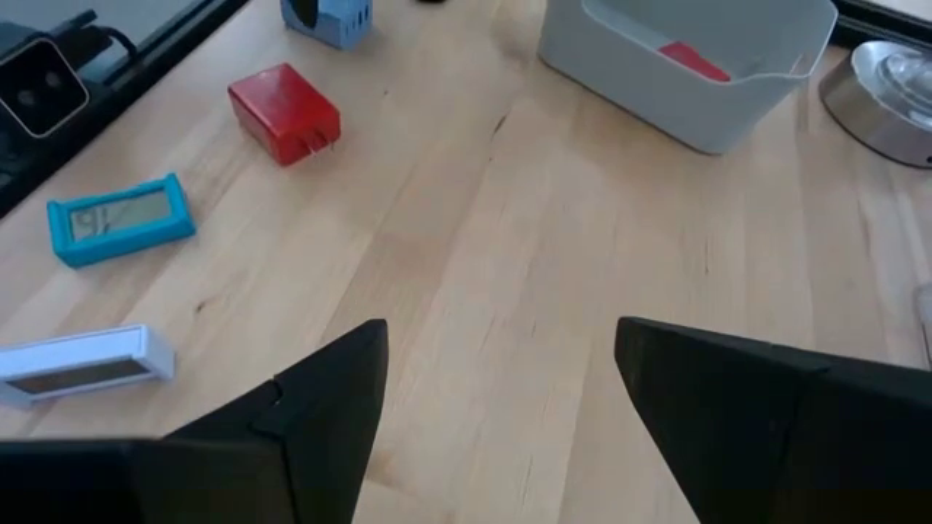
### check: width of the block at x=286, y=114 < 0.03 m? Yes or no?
no

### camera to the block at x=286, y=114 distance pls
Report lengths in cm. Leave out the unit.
29.1

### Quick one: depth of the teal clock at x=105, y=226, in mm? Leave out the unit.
249

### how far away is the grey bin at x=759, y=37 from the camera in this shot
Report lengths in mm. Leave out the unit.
405

